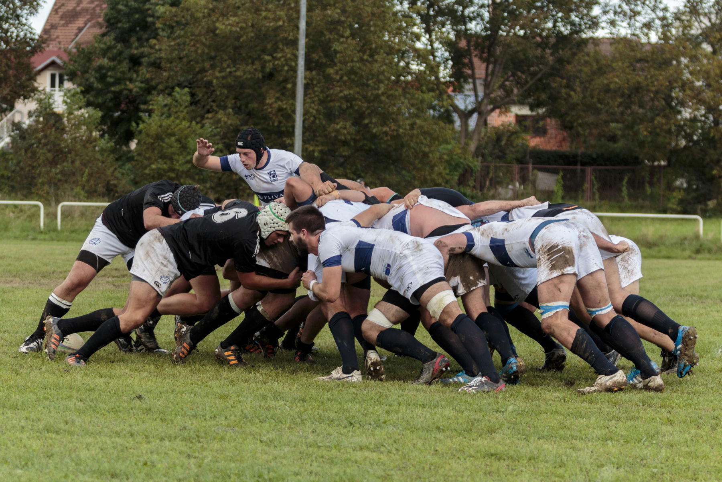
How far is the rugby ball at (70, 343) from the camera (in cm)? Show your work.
Edge pixels: (58, 351), (80, 335)
True size ~ 24.8 cm
Size in pixels = sqrt((80 - 58)**2 + (351 - 335)**2) = 27 px
Focal length ~ 1480 px
Depth = focal length * true size / size in pixels = 1480 * 24.8 / 27 = 1359.4 cm
